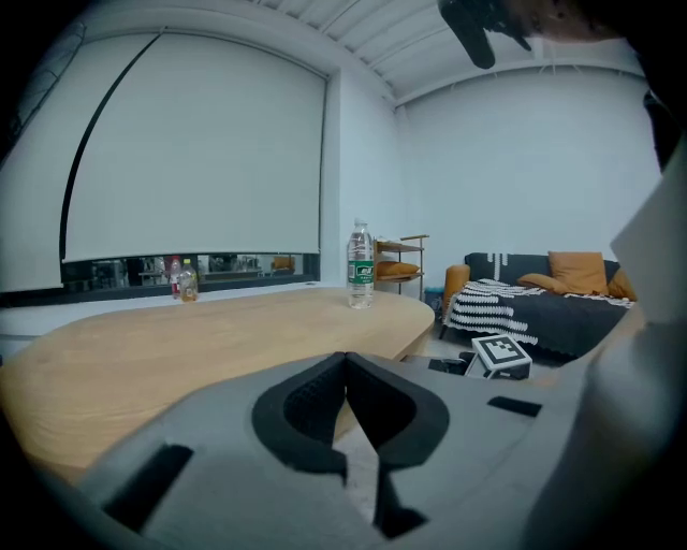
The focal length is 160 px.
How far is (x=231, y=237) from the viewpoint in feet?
2.794

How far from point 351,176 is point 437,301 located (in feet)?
4.452

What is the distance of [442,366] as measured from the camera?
17.9 cm

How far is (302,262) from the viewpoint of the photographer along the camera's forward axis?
1.492 m

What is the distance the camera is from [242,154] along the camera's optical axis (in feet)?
2.658

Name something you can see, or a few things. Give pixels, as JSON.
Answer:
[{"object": "water bottle", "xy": [359, 266]}, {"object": "tabletop", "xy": [161, 344]}]

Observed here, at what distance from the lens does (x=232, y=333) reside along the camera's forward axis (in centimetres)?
24.4

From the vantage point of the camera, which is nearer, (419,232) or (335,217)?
(335,217)

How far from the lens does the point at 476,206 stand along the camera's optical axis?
1.299 metres

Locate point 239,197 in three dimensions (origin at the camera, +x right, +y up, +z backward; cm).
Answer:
(-66.8, 49.4, -85.5)

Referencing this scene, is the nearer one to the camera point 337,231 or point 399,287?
point 337,231

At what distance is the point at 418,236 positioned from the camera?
1.455 metres

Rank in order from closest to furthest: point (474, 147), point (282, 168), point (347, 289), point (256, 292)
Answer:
point (347, 289) < point (256, 292) < point (282, 168) < point (474, 147)

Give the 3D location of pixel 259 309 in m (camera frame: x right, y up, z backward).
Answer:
(-0.223, -0.088, -0.382)

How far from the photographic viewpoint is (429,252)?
169.1 cm

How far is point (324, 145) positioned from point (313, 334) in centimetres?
156.5

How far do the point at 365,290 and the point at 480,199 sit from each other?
1.738 m

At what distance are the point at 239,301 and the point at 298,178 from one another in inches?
41.48
